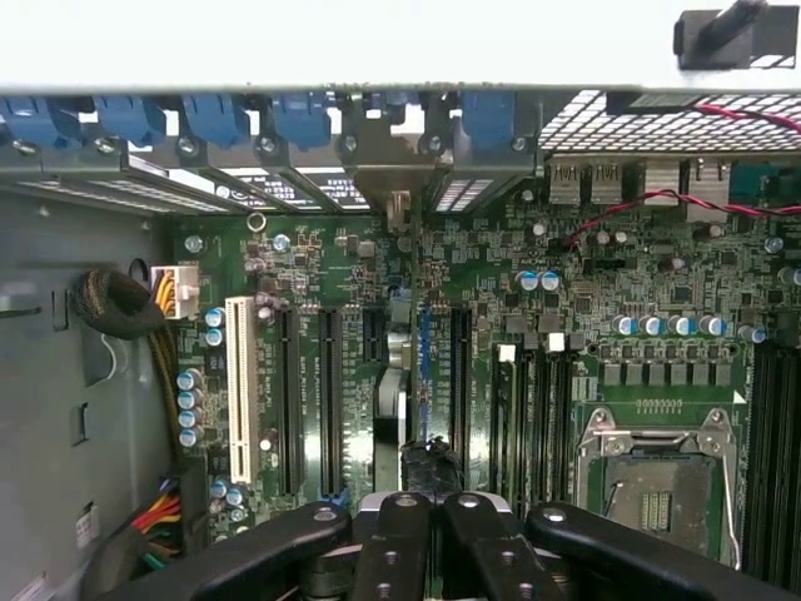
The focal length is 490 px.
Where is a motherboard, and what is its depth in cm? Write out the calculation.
Location: (582, 374)
Edges: (180, 349), (753, 380)
Apparent span = √((753 - 180)² + (380 - 349)²) = 574 px
Real span ≈ 27.4 cm
Depth = focal length × real span / apparent span = 490 × 27.4 / 574 = 23.4 cm
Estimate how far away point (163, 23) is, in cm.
7.8
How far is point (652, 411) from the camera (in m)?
0.23
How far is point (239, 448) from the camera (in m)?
0.23
